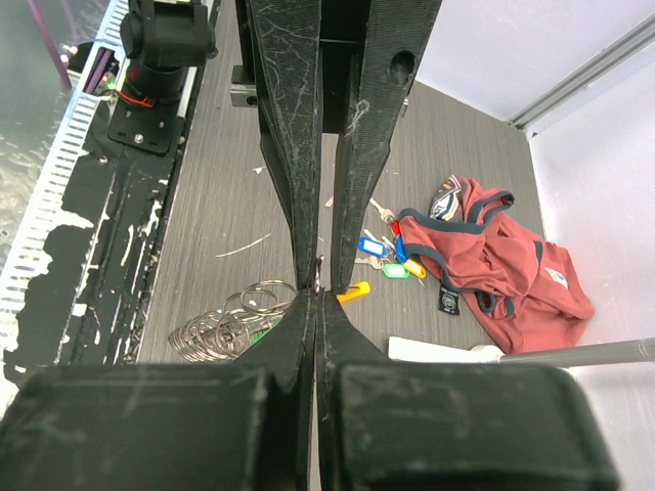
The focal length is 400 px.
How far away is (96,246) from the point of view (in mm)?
434

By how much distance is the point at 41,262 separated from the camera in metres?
0.404

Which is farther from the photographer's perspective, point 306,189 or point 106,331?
point 106,331

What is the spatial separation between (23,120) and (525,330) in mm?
761

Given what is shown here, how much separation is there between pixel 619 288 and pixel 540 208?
0.225m

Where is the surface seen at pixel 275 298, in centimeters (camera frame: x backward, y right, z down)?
(-49.1, -5.6, 5.9)

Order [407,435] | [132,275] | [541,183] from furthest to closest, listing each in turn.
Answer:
[541,183], [132,275], [407,435]

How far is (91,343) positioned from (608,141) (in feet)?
2.999

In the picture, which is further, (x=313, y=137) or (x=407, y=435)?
(x=313, y=137)

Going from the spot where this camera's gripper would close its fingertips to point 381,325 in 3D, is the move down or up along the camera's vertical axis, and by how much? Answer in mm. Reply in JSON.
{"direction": "down", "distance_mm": 88}

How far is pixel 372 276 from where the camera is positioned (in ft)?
1.917

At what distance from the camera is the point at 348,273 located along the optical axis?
0.151 metres

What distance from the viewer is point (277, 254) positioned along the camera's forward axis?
0.530 m

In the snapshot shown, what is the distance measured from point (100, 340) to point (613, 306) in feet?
2.581

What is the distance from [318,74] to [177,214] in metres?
0.398

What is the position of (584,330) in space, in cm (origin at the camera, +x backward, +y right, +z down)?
(-72.5, 47.9, 14.7)

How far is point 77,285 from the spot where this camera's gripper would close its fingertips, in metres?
0.363

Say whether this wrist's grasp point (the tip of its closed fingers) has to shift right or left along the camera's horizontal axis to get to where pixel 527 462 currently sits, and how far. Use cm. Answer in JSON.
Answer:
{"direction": "right", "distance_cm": 1.8}

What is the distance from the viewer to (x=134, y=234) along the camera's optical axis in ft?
1.497

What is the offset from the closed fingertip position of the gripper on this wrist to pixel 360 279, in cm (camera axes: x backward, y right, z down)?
(-42.5, 5.8, 2.4)

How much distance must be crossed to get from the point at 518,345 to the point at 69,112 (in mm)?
703

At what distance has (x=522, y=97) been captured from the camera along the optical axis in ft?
2.952

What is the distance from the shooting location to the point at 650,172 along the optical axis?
2.252ft

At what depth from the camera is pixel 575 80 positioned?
32.79 inches

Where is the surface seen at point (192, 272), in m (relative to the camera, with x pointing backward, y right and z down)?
(-0.472, -0.152, 0.026)

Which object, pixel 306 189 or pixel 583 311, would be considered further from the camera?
pixel 583 311

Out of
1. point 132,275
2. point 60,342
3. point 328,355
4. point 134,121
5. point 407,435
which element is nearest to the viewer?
point 407,435
